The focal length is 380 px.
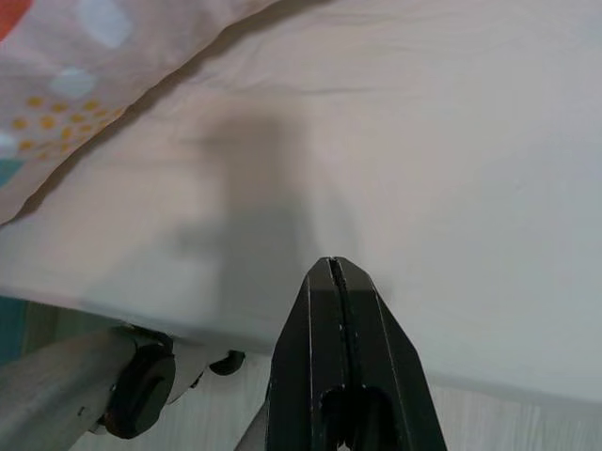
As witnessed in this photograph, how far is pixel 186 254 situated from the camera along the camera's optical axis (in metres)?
0.233

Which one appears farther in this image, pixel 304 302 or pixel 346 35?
pixel 346 35

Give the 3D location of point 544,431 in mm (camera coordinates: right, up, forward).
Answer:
(370, -321, 581)

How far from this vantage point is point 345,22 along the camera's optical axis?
8.40 inches

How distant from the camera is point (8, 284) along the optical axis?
26.8 centimetres

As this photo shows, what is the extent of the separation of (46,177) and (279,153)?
0.506ft

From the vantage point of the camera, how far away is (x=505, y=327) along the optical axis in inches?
7.55

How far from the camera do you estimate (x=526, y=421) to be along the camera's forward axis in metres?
0.583

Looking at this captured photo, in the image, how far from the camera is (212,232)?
22.9 centimetres

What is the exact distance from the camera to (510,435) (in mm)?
592

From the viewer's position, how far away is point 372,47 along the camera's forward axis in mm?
210

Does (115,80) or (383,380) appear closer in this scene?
(383,380)

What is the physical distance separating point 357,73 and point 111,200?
17.1 centimetres

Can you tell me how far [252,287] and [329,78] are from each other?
0.128 metres

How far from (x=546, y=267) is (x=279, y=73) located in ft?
0.576

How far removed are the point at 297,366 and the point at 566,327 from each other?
0.579ft

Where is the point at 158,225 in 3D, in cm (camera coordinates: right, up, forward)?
(-8.9, -0.3, 23.6)

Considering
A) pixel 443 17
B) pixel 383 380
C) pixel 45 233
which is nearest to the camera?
pixel 383 380

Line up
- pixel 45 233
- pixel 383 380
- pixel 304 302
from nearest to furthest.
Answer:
pixel 383 380, pixel 304 302, pixel 45 233

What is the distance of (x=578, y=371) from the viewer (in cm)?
18.6

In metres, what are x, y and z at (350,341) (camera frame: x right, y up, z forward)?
(0.009, -0.023, 0.071)

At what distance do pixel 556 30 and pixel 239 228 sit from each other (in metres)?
0.195

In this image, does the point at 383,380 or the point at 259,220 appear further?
the point at 259,220
